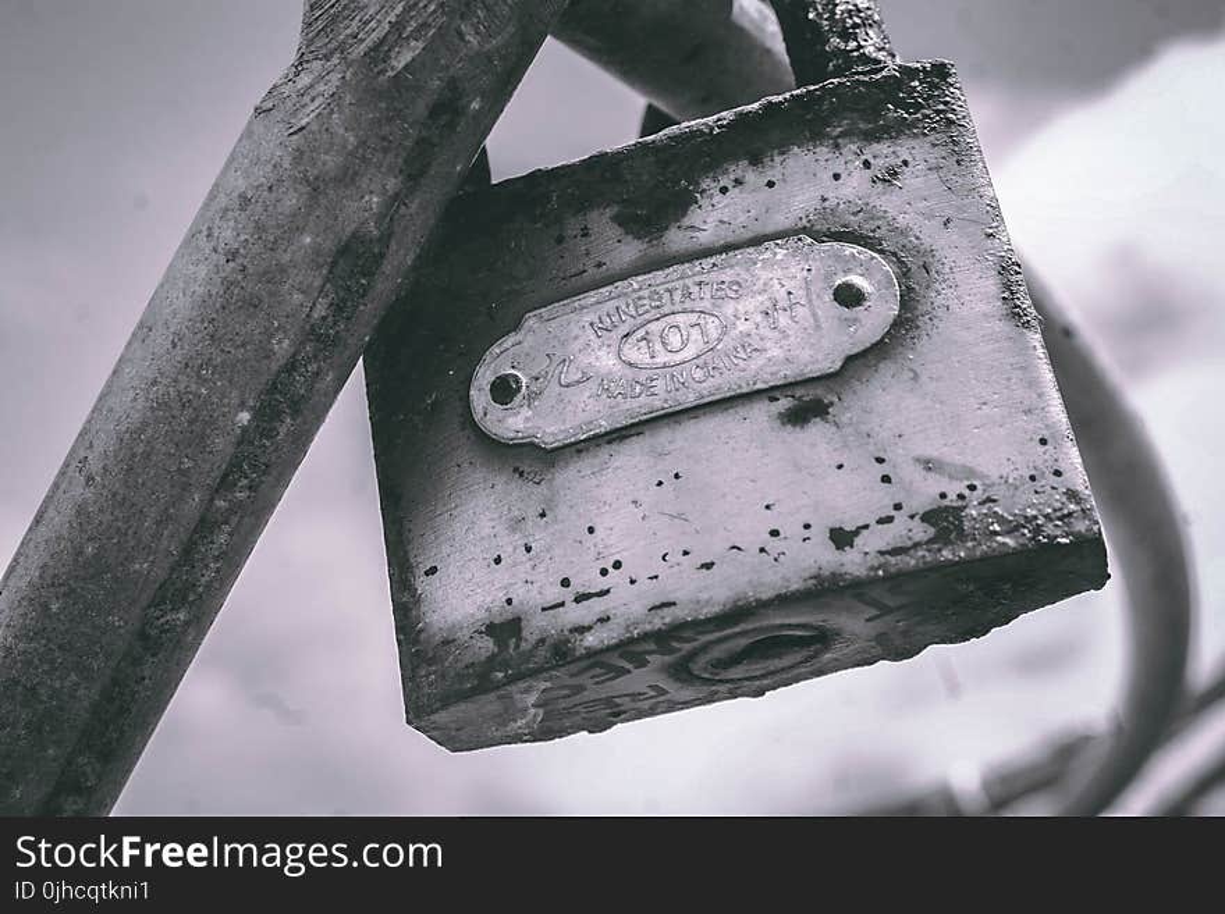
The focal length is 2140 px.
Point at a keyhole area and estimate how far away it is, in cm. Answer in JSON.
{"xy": [760, 653], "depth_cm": 18.8}
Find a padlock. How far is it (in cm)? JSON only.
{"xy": [721, 418], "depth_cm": 18.0}
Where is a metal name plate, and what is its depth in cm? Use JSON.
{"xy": [682, 340], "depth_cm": 18.3}
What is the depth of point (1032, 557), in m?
0.173
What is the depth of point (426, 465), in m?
0.191
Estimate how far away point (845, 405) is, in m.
0.177
